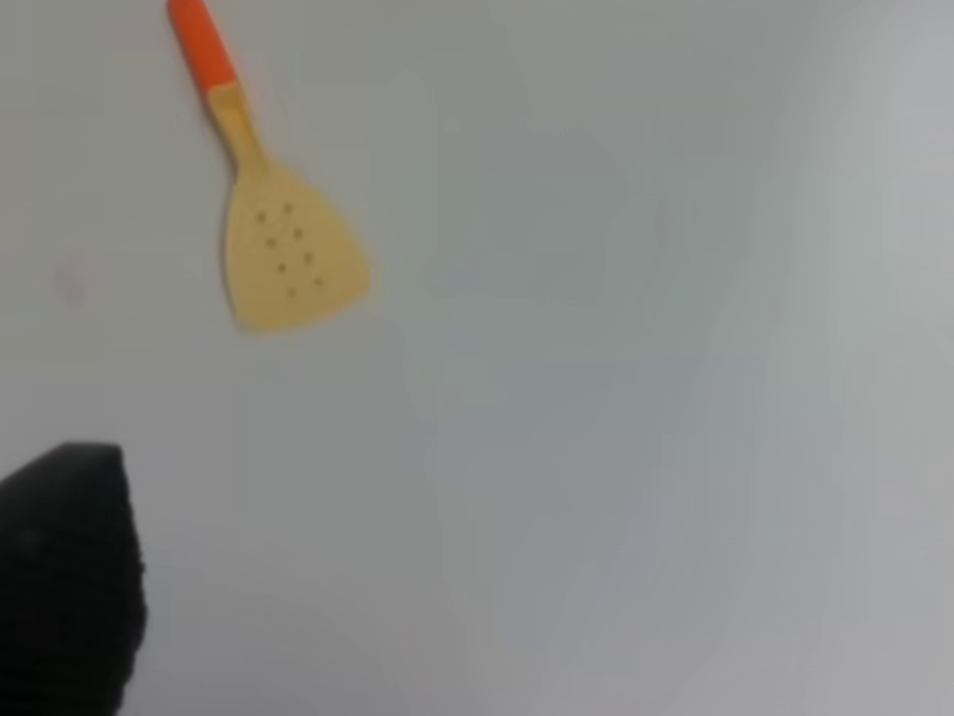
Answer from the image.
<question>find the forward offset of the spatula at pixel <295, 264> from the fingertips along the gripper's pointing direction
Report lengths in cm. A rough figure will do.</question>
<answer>33 centimetres</answer>
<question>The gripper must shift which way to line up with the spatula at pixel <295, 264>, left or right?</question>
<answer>left</answer>
